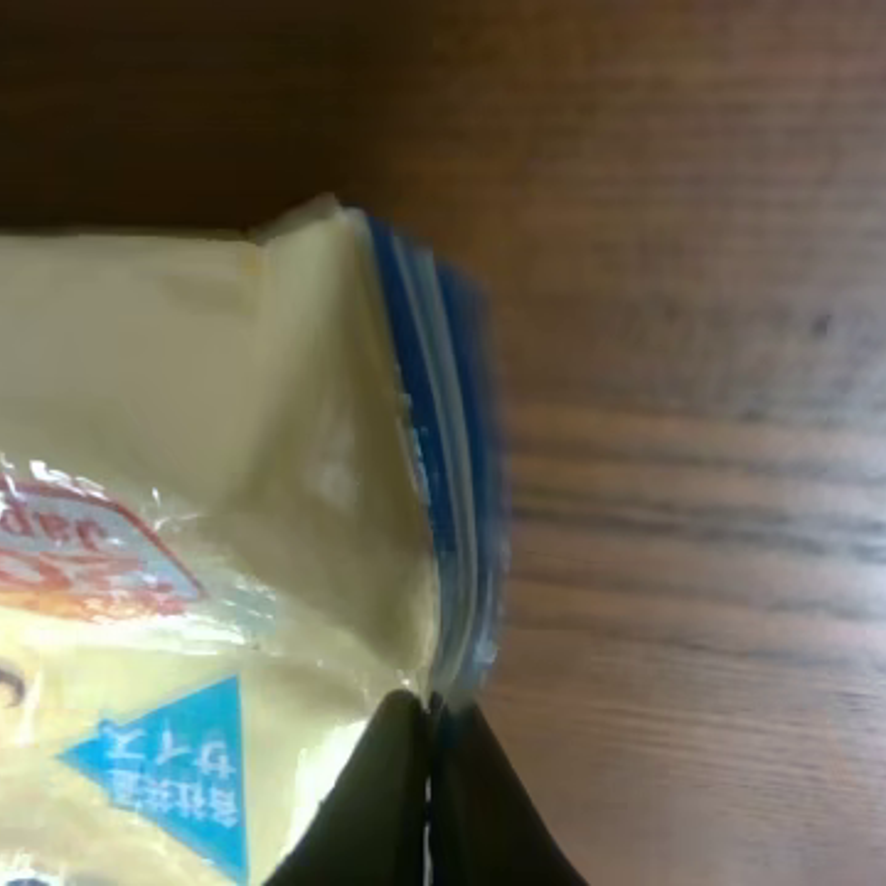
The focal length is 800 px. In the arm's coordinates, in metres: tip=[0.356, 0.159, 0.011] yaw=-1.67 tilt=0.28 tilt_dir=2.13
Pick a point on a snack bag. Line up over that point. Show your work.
Snack bag: pixel (35, 458)
Spot straight below the gripper: (457, 613)
Error right in the image ~ -0.049 m
Error up in the image ~ 0.027 m
Image right, in the arm's axes = (cos(yaw), sin(yaw)) = (cos(-1.67), sin(-1.67)) = (-0.099, -0.995)
Image up, in the arm's axes = (-sin(yaw), cos(yaw)) = (0.995, -0.099)
Move = error right * image right + error up * image up = -0.049 * (-0.099, -0.995) + 0.027 * (0.995, -0.099) = (0.032, 0.046) m
Goal = tip + move = (0.356, 0.159) + (0.032, 0.046) = (0.388, 0.205) m
Distance to move = sqrt(0.032**2 + 0.046**2) = 0.056 m
Lined up before moving (within 0.02 m)? 0.056 >= 0.02, so no
